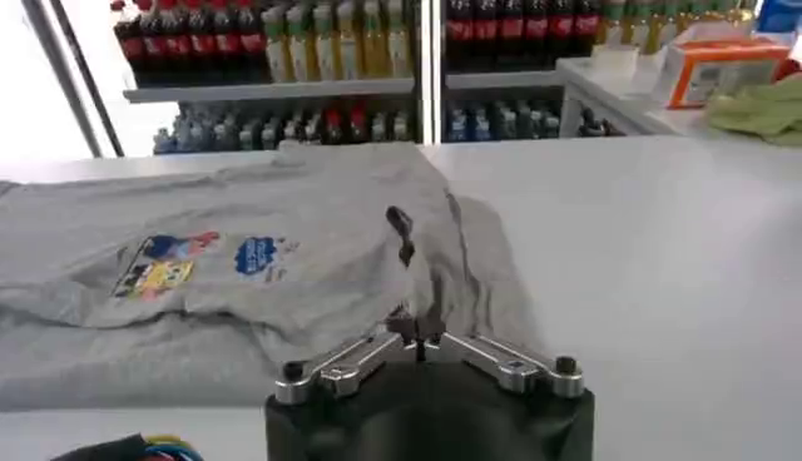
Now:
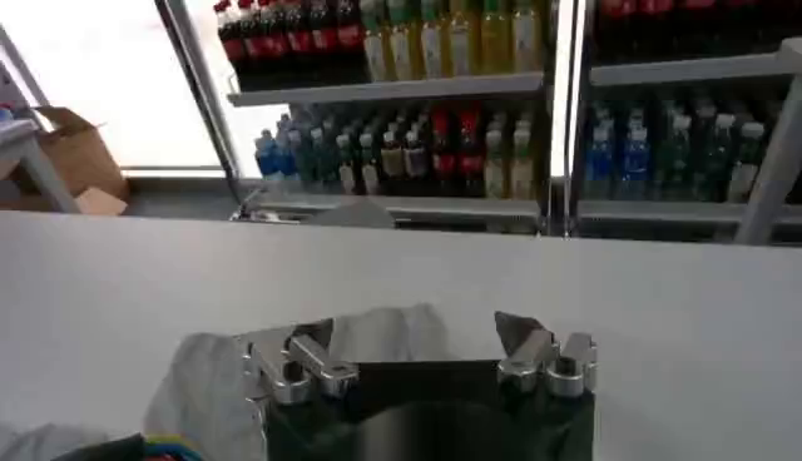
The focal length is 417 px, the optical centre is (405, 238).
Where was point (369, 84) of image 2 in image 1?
[271, 84]
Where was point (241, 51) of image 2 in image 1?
[140, 50]
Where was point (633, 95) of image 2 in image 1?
[477, 97]
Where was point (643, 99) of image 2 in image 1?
[484, 102]
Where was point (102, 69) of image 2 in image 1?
out of view
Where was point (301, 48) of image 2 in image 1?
[204, 49]
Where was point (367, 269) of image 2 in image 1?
[333, 163]
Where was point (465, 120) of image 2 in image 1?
[354, 117]
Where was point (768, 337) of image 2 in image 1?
[536, 167]
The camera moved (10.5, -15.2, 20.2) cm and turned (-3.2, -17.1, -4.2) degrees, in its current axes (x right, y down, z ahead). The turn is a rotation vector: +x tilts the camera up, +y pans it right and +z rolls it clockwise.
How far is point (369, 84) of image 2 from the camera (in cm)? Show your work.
In image 1: (271, 84)
Lens distortion: small
Corrected for the turn = (271, 84) rotated by (3.2, 17.1, 4.2) degrees = (410, 60)
Shift in x = 410 − 369 = 41 px
Pixels from centre = 410 − 405 = 5 px
Depth = (focal length × move right − pixels from centre × move ahead) / shift = (417 × 10.5 − 5 × 20.2) / 41 = (4378.5 − 101) / 41 = 4277.5 / 41 = 104.3 cm
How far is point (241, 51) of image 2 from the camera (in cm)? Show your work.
In image 1: (140, 50)
Lens distortion: small
Corrected for the turn = (140, 50) rotated by (3.2, 17.1, 4.2) degrees = (299, 34)
Shift in x = 299 − 241 = 58 px
Pixels from centre = 299 − 405 = -106 px
Depth = (focal length × move right − pixels from centre × move ahead) / shift = (417 × 10.5 − (-106) × 20.2) / 58 = (4378.5 − (-2141.2)) / 58 = 6519.7 / 58 = 112.4 cm
